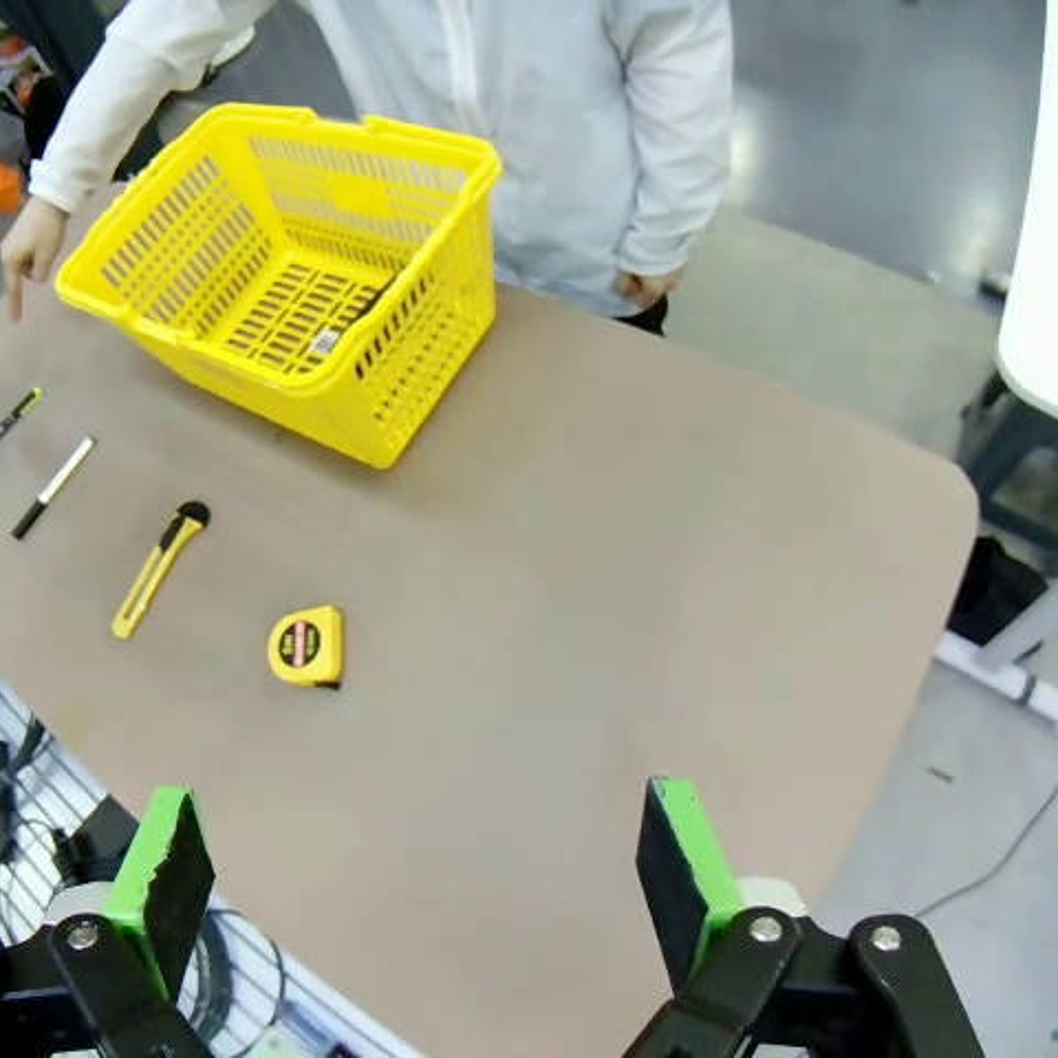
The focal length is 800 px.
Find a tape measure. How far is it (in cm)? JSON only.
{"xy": [305, 640], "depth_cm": 62.5}
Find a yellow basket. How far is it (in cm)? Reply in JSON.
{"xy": [296, 258], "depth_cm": 82.8}
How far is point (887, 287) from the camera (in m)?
1.670
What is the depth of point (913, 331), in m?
1.611
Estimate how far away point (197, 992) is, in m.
0.687
